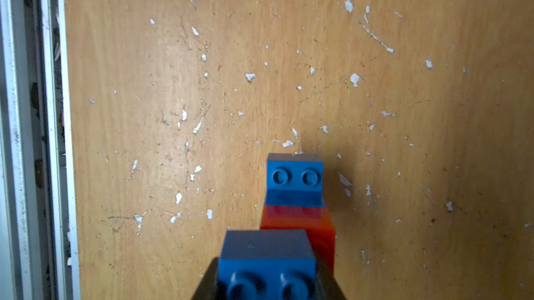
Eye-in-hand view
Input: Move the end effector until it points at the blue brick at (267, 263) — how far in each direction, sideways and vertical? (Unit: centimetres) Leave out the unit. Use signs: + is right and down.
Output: (0.2, -2.0)
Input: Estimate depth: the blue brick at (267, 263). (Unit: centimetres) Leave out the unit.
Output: 7.6
